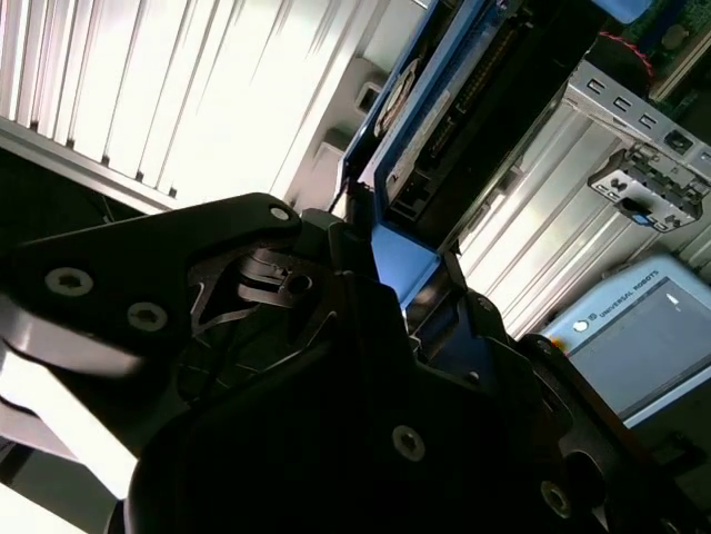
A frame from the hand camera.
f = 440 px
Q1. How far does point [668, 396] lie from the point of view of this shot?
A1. 60.7 centimeters

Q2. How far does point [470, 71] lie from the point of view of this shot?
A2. 12.1 centimeters

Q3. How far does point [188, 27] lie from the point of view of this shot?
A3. 41.4 centimeters

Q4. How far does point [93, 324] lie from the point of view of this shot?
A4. 6.4 centimeters

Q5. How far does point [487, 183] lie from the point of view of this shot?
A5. 13.0 centimeters

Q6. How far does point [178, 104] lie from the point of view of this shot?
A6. 45.2 centimeters

